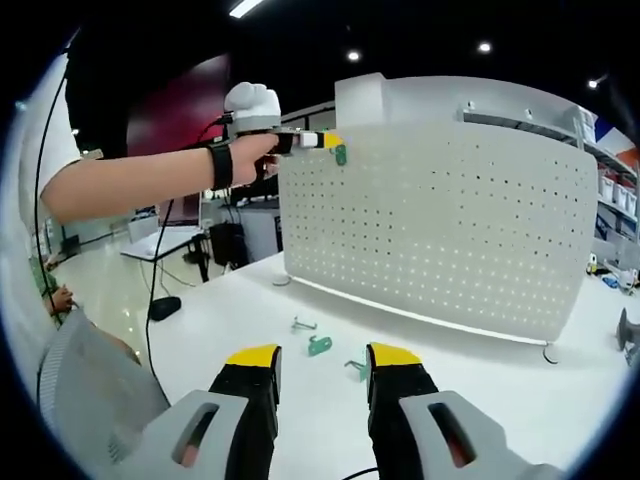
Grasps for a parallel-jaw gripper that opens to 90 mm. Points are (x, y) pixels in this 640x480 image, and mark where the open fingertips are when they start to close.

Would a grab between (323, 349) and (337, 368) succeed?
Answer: No

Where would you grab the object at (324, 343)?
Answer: [[295, 358], [343, 339]]

